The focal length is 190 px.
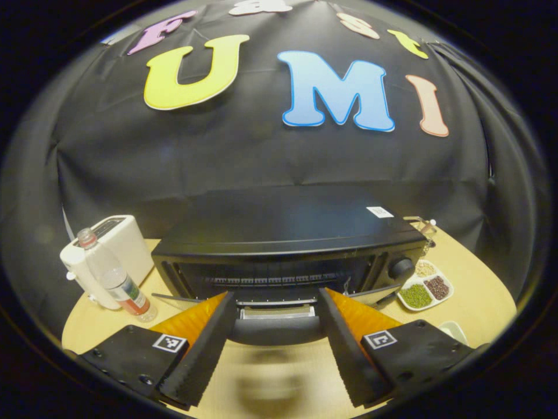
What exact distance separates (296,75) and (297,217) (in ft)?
1.44

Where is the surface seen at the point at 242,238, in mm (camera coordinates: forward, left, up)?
(206, 42, -37)

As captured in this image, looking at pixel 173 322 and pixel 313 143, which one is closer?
pixel 173 322

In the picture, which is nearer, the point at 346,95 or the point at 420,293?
the point at 420,293

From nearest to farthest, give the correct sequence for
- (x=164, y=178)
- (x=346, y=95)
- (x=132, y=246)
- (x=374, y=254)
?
(x=374, y=254) → (x=132, y=246) → (x=346, y=95) → (x=164, y=178)

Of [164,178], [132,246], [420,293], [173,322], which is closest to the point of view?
[173,322]

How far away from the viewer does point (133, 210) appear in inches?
19.59

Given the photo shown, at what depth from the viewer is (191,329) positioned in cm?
7.9

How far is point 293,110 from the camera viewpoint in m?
0.41

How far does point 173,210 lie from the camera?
51.2 centimetres

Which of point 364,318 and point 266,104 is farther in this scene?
point 266,104

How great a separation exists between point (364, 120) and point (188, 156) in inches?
19.63

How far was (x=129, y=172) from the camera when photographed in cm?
43.3

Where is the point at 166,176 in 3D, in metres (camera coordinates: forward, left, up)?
(0.458, 0.323, 0.112)

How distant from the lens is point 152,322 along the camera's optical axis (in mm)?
233

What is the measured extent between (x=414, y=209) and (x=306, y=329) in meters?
0.67

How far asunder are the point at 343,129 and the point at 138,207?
0.69 meters

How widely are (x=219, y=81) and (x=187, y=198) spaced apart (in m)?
0.39

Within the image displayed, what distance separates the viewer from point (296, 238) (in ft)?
0.67

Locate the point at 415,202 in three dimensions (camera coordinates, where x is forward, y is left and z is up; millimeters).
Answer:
(557, -508, 34)

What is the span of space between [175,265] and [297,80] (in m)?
0.53

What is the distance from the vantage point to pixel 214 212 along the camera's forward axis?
28.1cm

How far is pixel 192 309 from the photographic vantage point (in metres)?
0.11
